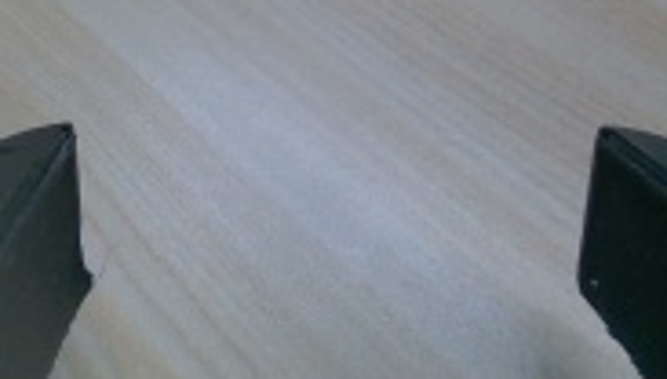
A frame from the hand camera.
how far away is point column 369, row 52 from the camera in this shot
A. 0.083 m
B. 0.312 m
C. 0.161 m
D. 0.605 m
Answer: C
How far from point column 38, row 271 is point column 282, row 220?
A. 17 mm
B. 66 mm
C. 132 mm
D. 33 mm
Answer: B
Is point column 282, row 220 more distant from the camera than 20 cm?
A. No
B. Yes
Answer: A
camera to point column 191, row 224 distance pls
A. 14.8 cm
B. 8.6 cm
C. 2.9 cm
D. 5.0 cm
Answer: A
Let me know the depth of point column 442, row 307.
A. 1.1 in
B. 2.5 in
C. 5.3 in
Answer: C
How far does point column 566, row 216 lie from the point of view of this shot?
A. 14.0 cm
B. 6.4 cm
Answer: A
